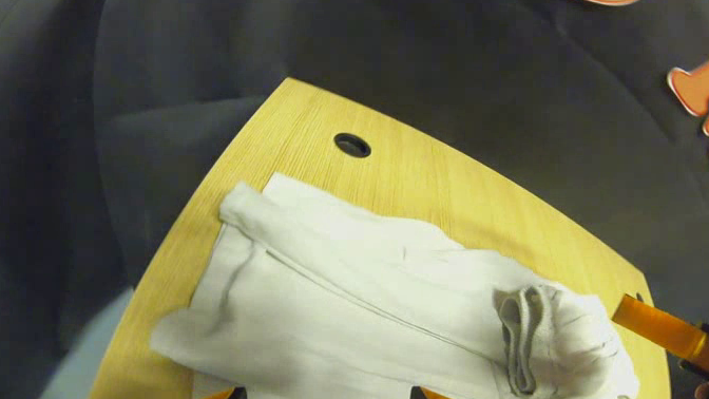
Compute the depth of the point at x=271, y=264 in camera coordinates. Roughly is fine. Use a full sentence.
Relative to the camera, the point at x=271, y=264 sits at a depth of 10 in.
I need to know: is the point at x=120, y=350 over 3.1 in from the camera? (yes/no)
Yes
How far does the camera sit from the point at x=72, y=387? Roughly is fine. Use a full sentence.
The camera sees the point at x=72, y=387 at a depth of 19 in.
Between the point at x=399, y=49 and the point at x=120, y=350, how far is it? Roughly is fine. Use a full sentence.
As the crow flies, the point at x=120, y=350 to the point at x=399, y=49 is 21 in.
What is the depth value of the point at x=485, y=357? Roughly is fine. Use a full sentence.
By my estimate, the point at x=485, y=357 is 11 in from the camera.
